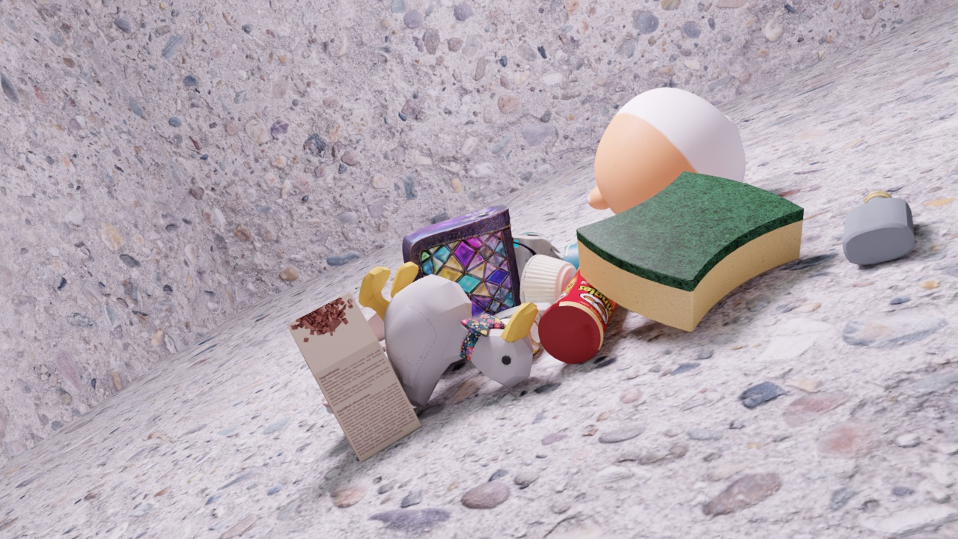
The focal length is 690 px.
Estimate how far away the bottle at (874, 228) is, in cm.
84.7
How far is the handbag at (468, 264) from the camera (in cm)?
114.8
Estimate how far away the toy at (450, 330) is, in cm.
97.7
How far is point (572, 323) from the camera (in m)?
0.942
